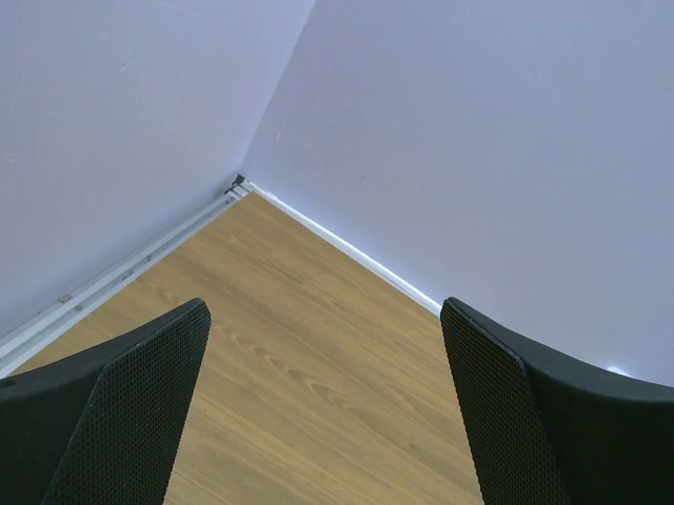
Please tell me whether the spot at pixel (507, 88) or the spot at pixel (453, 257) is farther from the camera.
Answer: The spot at pixel (453, 257)
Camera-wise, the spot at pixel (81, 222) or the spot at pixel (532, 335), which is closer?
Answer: The spot at pixel (81, 222)
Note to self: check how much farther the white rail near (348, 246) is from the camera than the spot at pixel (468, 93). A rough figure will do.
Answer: 0.18 meters
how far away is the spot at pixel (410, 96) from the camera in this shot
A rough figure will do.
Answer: 0.65 meters
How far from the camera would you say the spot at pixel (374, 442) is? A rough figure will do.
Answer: 0.51 meters
